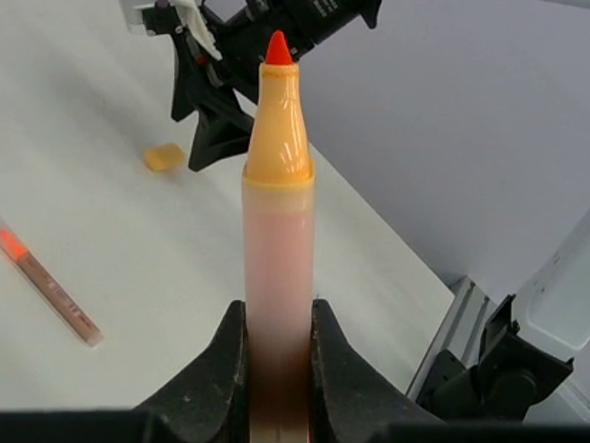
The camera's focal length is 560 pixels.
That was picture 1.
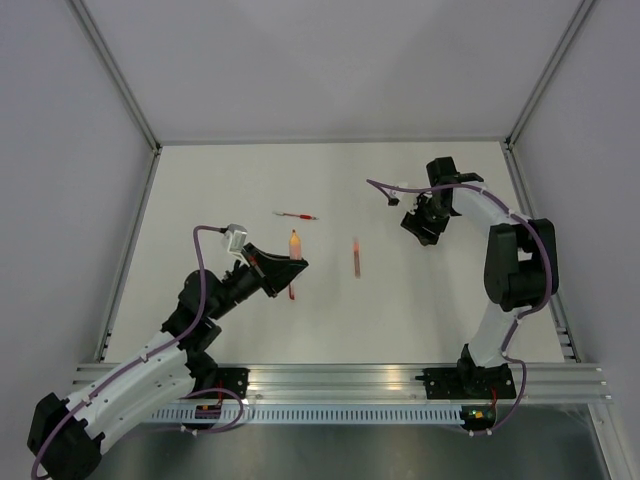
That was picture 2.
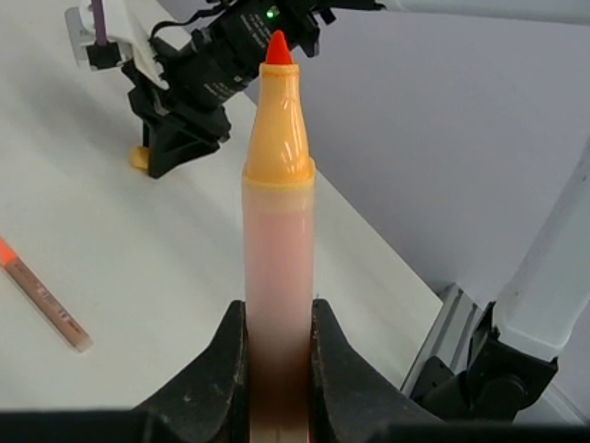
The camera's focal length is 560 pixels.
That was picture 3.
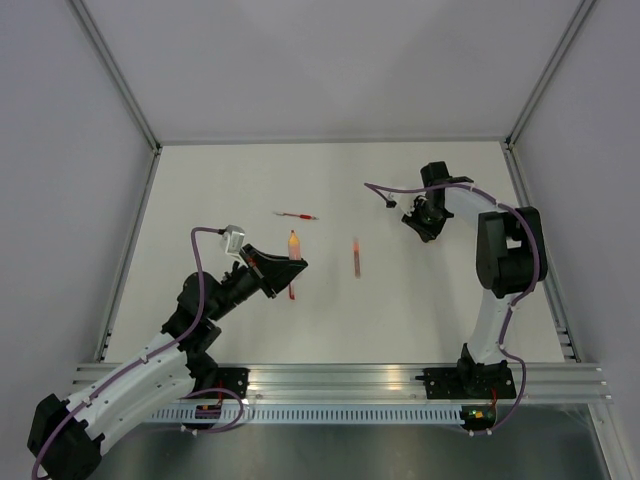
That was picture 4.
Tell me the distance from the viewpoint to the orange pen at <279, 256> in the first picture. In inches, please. 4.3
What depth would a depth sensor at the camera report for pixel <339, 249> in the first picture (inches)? 26.1
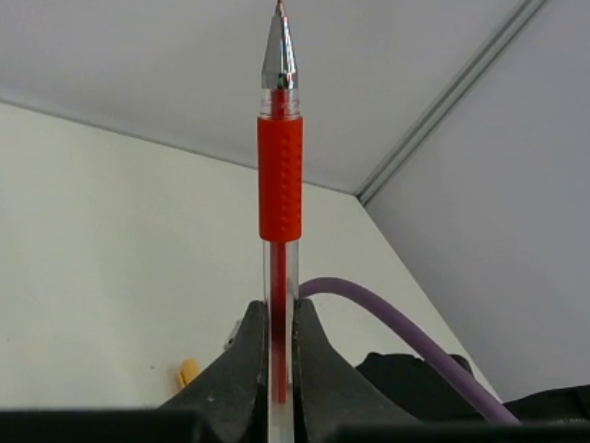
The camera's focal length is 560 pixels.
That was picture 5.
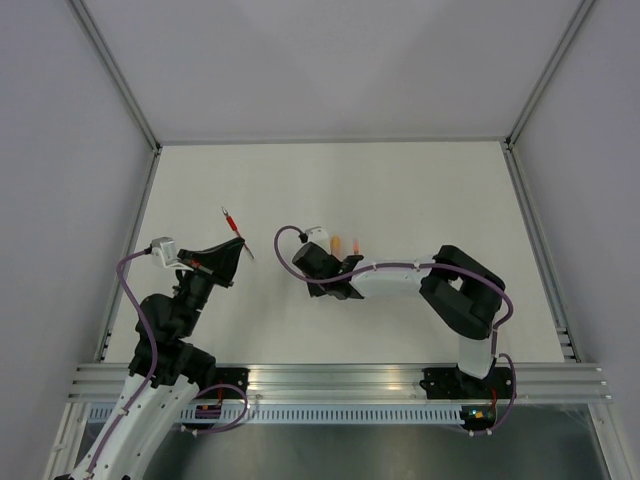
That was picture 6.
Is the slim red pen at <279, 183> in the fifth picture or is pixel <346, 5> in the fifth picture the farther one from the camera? pixel <346, 5> in the fifth picture
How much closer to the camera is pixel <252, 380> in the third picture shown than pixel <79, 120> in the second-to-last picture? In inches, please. 23.8
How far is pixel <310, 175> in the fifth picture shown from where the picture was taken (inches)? 40.4
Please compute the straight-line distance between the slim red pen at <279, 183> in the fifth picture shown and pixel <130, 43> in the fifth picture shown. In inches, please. 25.2
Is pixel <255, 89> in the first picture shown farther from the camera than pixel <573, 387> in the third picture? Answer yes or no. no
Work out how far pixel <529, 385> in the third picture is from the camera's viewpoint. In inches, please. 18.6
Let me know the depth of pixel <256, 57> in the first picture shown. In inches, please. 17.0
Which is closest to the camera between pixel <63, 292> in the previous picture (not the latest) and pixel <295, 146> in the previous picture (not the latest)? pixel <295, 146> in the previous picture (not the latest)
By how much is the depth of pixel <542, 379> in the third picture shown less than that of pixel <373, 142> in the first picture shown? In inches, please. 14.3
